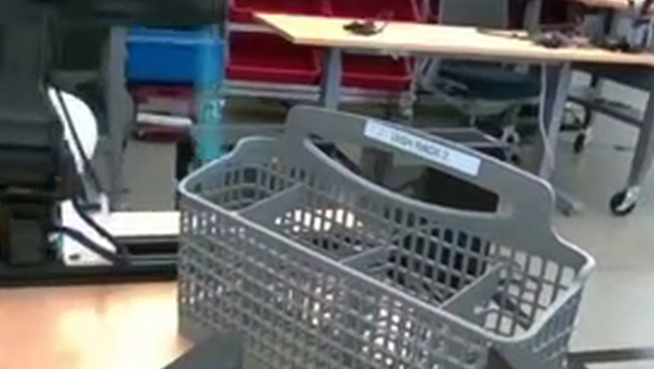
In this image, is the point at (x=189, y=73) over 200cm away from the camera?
Yes.
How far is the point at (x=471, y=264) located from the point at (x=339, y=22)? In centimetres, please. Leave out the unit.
321.2
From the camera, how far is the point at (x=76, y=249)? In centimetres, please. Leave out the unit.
74.4
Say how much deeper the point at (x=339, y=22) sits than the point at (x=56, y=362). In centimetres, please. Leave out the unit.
307.0
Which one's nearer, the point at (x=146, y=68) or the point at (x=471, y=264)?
point at (x=471, y=264)
